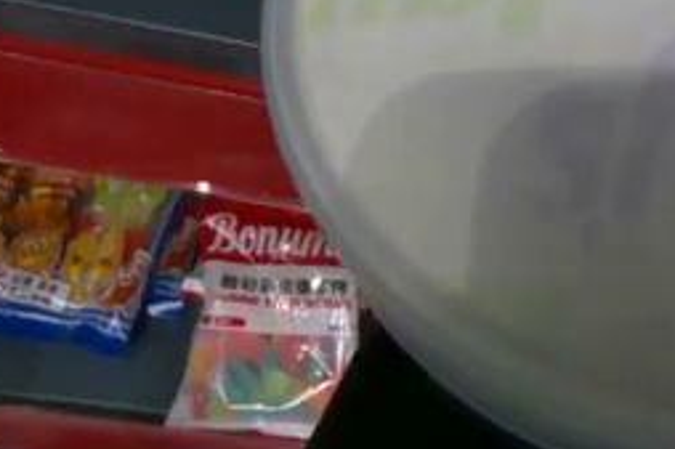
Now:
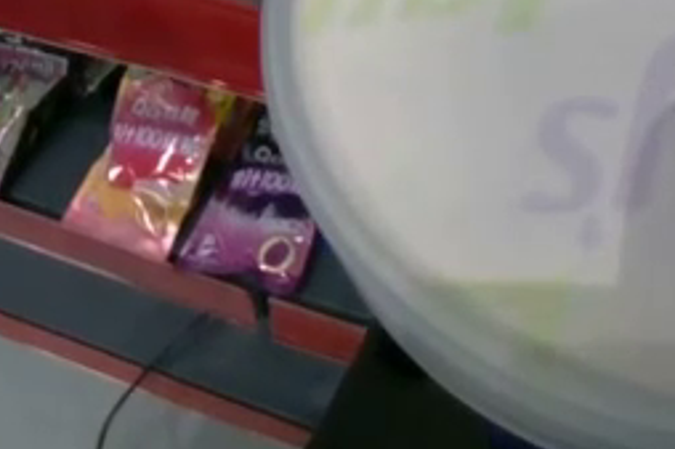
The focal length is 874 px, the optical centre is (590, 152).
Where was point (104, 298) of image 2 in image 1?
out of view
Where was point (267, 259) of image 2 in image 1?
out of view
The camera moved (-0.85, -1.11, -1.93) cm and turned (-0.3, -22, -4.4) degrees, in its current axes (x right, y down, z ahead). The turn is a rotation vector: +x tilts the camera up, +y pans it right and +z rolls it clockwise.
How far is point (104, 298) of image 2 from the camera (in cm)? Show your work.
Match in image 1: out of view, so can't triangulate
Estimated depth ≈ 115.8 cm
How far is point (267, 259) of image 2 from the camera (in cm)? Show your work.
Match in image 1: out of view, so can't triangulate
Estimated depth ≈ 70.5 cm
